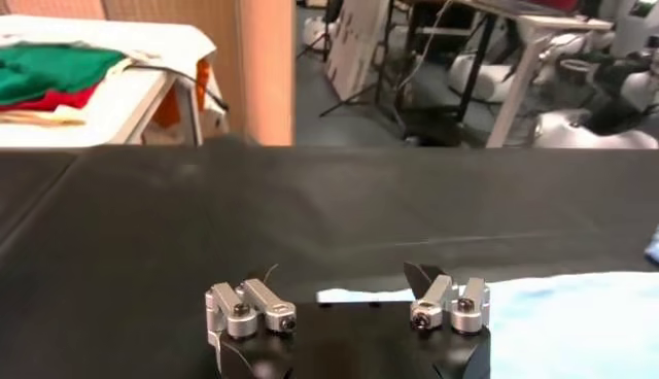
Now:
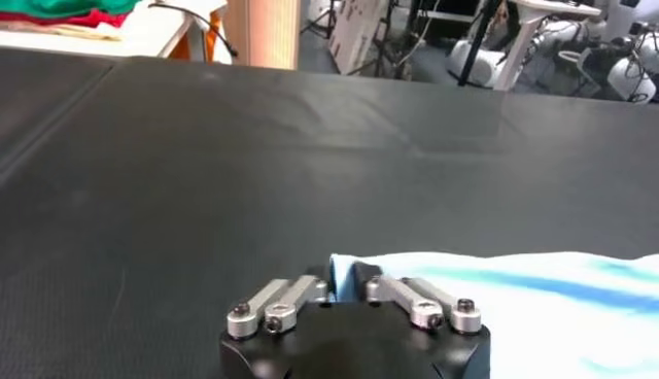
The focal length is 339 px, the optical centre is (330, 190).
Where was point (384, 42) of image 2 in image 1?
[383, 65]
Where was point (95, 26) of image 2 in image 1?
[52, 109]
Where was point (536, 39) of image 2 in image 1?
[542, 54]
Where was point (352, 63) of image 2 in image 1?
[351, 88]
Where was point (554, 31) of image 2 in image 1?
[560, 45]
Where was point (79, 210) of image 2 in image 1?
out of view
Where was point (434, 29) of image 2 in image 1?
[433, 46]
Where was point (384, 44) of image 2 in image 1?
[383, 67]
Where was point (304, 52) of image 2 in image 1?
[301, 78]
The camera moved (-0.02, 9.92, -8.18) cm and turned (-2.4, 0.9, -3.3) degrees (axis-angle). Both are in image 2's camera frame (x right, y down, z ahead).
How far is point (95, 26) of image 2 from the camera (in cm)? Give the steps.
In image 1: (52, 109)
Lens distortion: small
With the camera's turn undone = (52, 109) rotated by (2.4, -0.9, 3.3) degrees = (45, 76)
Shift in x = 45 - 95 = -50 px
Pixels from centre = 45 - 330 = -285 px
Depth = (focal length · move right - pixels from centre · move ahead) / shift = (339 · (-0.02) - (-285) · (-8.18)) / (-50) = (-6.78 - 2331.3) / (-50) = -2338.08 / (-50) = 46.8 cm
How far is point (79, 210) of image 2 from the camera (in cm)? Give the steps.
In image 1: out of view, so can't triangulate
Depth by eye ≈ 24.6 cm
